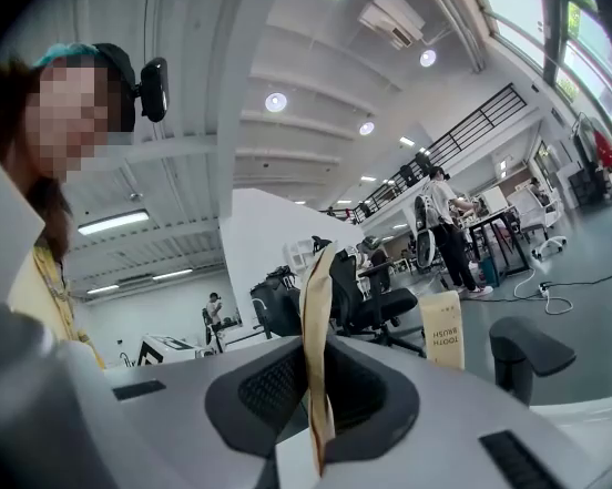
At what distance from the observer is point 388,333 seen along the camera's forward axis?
1.142 meters

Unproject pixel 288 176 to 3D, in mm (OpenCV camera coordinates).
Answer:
(-791, -3033, 7276)

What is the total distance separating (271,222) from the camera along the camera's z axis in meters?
3.797

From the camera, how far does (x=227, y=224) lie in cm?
293.5

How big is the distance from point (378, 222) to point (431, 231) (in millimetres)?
5082

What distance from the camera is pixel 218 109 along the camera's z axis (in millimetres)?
1173

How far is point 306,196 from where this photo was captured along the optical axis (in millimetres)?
8394

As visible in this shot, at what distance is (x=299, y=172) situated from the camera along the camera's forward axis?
726.7cm

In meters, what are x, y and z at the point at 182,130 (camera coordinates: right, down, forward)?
(-1.301, -1.194, 1.366)

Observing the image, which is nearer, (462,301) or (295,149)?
(462,301)

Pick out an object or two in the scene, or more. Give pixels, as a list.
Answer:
- faucet (528,354)

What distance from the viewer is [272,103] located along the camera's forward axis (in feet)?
11.334

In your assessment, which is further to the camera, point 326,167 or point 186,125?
point 326,167

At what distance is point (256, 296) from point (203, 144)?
2068 mm

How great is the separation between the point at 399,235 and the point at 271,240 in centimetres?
588.7

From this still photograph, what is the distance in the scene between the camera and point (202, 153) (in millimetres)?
1748

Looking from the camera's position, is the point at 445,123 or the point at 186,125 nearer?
the point at 186,125

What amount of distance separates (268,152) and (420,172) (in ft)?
18.275
